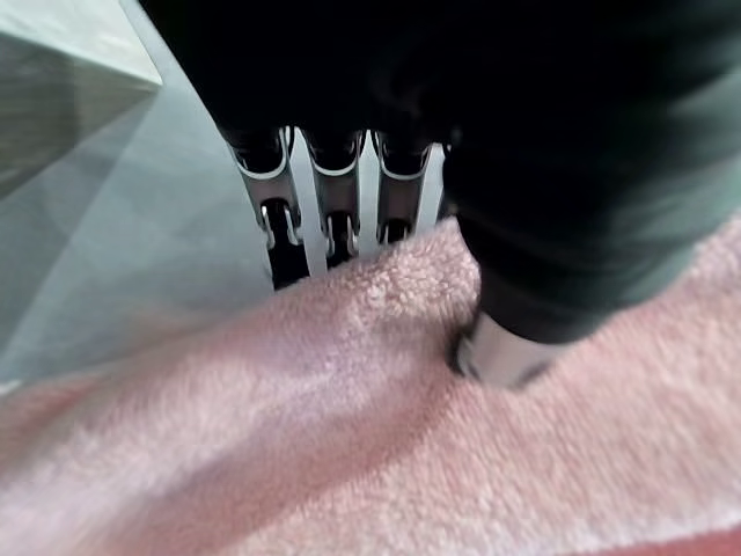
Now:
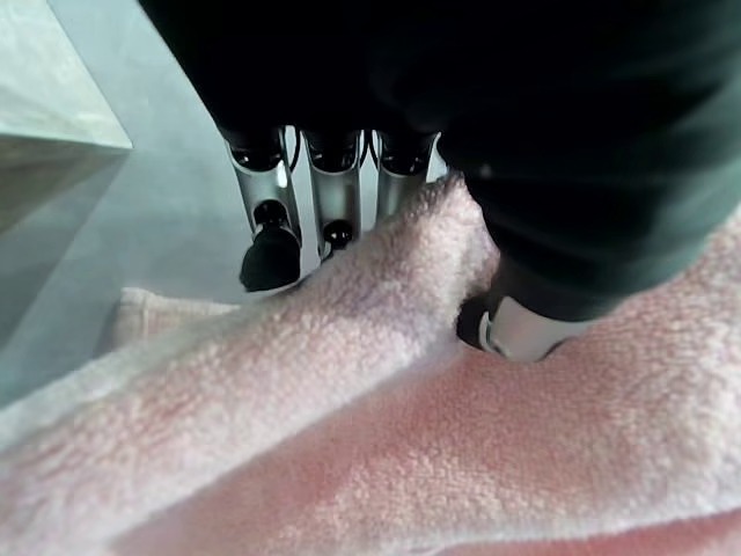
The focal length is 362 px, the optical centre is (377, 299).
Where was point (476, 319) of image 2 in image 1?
moved
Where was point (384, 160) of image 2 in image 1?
on the gripper
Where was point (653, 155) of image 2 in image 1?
on the gripper
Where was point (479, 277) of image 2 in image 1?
hidden
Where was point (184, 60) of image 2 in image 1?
on the gripper
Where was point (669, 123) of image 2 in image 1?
on the gripper
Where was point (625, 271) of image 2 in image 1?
on the gripper
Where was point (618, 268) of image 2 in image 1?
on the gripper
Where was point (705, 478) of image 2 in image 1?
out of view
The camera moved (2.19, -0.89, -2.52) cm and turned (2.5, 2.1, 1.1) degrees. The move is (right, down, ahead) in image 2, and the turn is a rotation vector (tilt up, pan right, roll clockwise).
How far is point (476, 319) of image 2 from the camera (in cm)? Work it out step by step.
Same point in image 1: it moved, so can't triangulate
Estimated depth ≈ 12.7 cm
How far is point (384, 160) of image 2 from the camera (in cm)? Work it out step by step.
Same point in image 1: it moves with the camera, so can't triangulate
Estimated depth ≈ 12.2 cm
